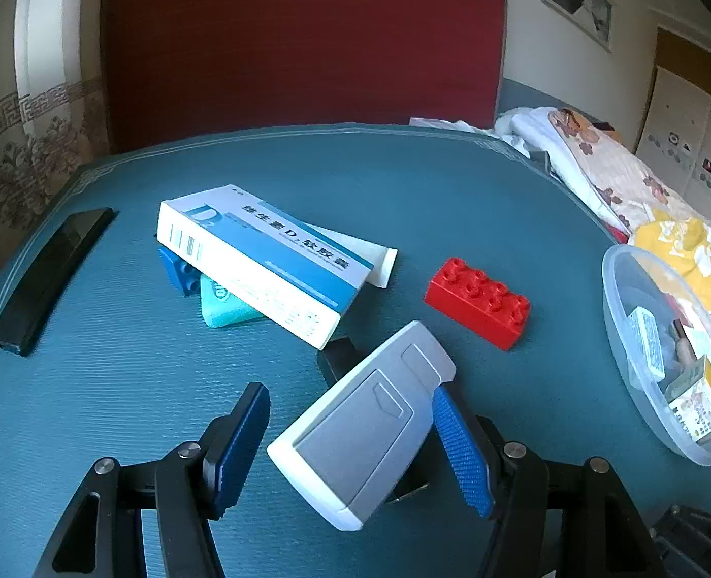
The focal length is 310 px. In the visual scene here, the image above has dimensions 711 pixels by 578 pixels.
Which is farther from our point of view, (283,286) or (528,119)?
(528,119)

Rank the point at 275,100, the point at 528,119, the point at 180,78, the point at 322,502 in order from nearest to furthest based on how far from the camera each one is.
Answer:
the point at 322,502, the point at 180,78, the point at 275,100, the point at 528,119

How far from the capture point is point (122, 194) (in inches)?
10.42

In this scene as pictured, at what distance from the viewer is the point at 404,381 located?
0.388ft

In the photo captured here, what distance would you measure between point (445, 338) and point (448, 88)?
139.5 centimetres

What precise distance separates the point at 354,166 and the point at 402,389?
0.894 feet

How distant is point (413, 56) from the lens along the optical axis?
99.7 centimetres

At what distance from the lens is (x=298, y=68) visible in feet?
2.894

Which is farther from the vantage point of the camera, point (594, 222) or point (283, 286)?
point (594, 222)

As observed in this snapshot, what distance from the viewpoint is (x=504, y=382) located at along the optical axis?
157 mm

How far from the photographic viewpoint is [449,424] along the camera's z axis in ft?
0.312

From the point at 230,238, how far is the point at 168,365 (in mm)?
76

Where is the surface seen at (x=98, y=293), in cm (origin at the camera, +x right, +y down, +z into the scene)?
(-18.3, -0.1, 16.7)

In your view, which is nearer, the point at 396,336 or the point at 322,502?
the point at 322,502

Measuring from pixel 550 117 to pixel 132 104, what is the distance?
1.807m

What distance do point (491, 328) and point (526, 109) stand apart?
5.707ft

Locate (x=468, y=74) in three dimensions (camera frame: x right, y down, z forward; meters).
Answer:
(0.529, -1.008, 1.139)

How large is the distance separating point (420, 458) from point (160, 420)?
0.126 meters

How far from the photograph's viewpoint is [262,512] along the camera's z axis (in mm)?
100

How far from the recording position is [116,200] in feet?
0.835

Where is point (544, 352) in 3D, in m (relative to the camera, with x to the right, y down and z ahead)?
(0.124, 0.039, 0.174)

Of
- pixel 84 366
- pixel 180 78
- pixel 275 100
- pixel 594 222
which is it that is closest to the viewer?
pixel 84 366

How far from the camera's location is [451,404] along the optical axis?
3.84 inches
